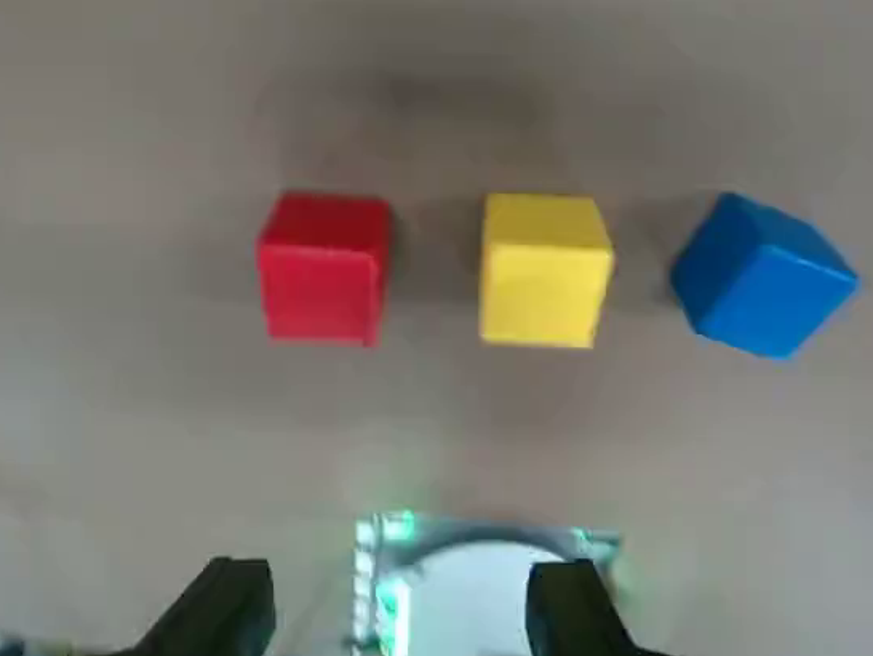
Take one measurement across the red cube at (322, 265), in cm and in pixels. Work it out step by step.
True size ≈ 6.7 cm
Endpoints: (316, 341), (328, 194)
Size in the image = √((328 - 316)² + (341 - 194)²) = 147 px
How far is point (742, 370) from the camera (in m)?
0.35
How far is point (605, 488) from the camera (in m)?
0.42
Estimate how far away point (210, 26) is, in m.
0.24
